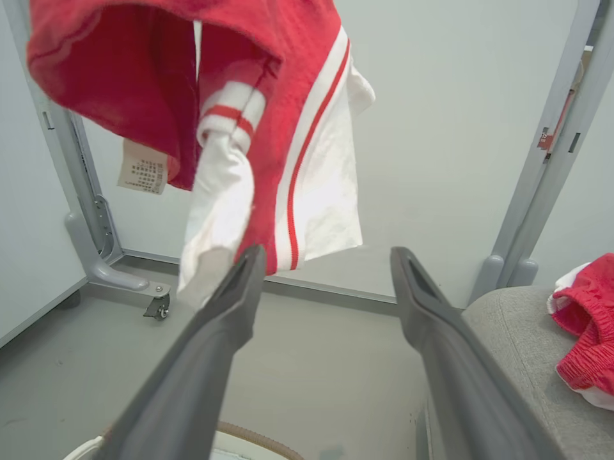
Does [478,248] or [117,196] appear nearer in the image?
[478,248]

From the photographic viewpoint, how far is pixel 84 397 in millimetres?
608

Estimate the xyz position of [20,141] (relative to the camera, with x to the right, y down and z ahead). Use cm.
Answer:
(-56.4, -17.5, 62.4)

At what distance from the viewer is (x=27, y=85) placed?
2.037 ft

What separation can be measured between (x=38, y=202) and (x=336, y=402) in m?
0.76

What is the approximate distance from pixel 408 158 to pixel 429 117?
0.08m

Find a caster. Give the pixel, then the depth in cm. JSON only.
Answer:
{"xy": [157, 306], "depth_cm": 78.1}

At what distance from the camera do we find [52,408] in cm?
58.3

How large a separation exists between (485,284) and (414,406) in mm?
313

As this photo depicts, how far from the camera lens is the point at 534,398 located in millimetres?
264

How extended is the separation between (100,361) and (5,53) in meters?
0.64

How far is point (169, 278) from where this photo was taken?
0.94 metres

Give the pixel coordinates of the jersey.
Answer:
(162, 76)

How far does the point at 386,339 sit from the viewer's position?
2.503 ft

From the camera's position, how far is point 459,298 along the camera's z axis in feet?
2.40

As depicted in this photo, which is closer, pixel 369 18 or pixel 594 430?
pixel 594 430

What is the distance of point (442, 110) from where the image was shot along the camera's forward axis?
0.58 m

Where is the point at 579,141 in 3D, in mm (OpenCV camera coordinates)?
(489, -160, 542)

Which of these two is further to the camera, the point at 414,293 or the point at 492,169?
the point at 492,169
